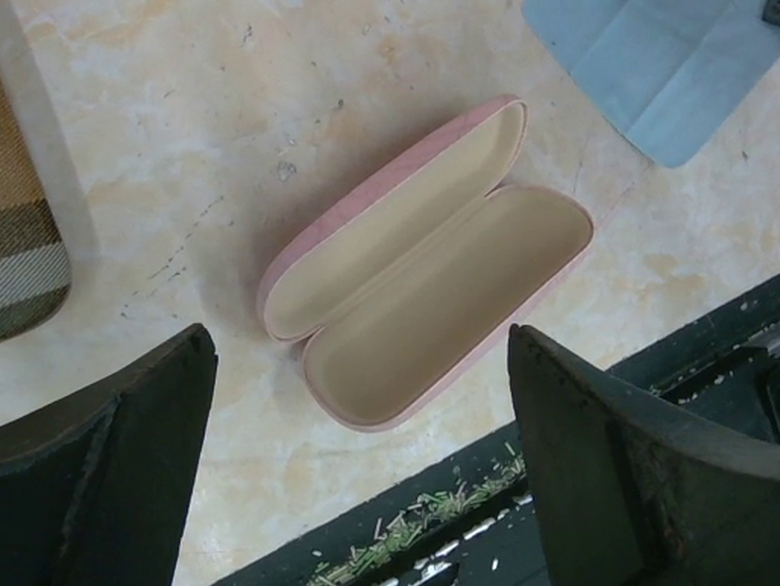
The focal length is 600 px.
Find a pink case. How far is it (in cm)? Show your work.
Position in the image: (405, 280)
Opposite edges: (303, 366), (525, 187)
Size in the image = √((525 - 303)² + (366 - 187)²) = 285 px
Physical size ≈ 14.9 cm
Distance from the camera = focal length · physical size / size in the image = 600 · 14.9 / 285 = 31.4 cm
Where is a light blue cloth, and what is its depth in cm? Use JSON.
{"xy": [648, 6], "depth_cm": 36.6}
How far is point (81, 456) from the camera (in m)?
0.079
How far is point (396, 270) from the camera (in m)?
0.297
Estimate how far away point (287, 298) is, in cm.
27.7
